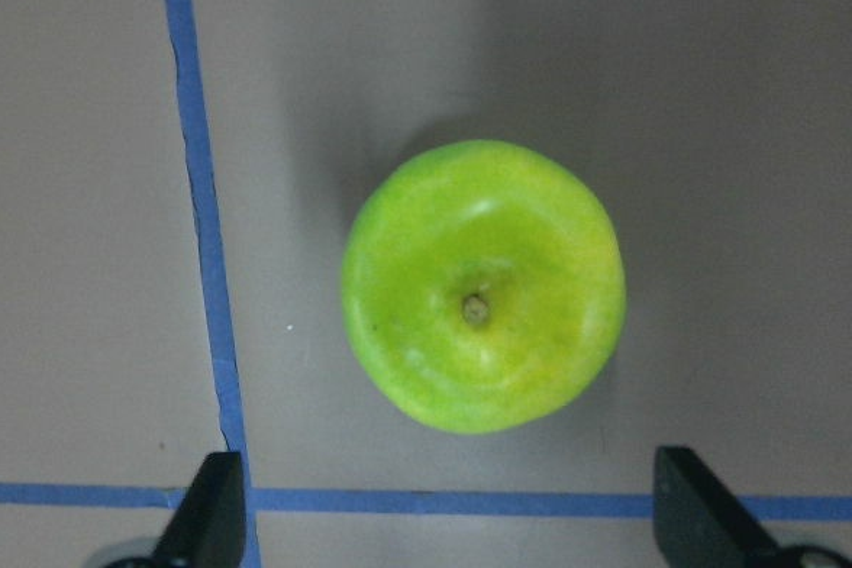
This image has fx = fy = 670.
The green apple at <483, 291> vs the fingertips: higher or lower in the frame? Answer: Higher.
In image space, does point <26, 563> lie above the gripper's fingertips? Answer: No.
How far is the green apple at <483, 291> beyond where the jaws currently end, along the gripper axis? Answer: 0.9 cm.
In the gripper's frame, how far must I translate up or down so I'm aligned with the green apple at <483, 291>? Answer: 4.0 cm up.
